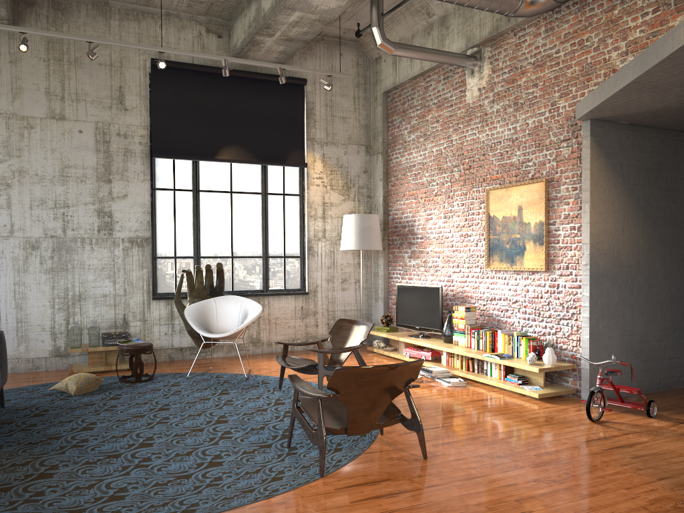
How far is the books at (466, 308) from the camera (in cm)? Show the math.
Endpoints: (453, 308), (476, 309)
True span ≈ 31.2 cm
Apparent span = sqrt((476 - 453)^2 + (309 - 308)^2) = 23 px
Focal length ≈ 590 px
Distance = focal length * true span / apparent span = 590 * 31.2 / 23 = 800.3 cm
